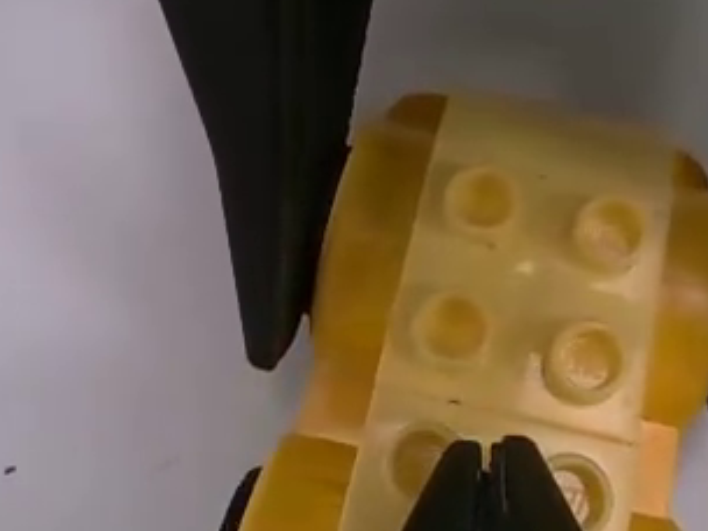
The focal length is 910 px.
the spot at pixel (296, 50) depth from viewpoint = 9.9 cm
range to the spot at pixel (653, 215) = 10.6 cm
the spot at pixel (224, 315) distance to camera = 14.9 cm
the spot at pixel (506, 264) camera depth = 10.7 cm
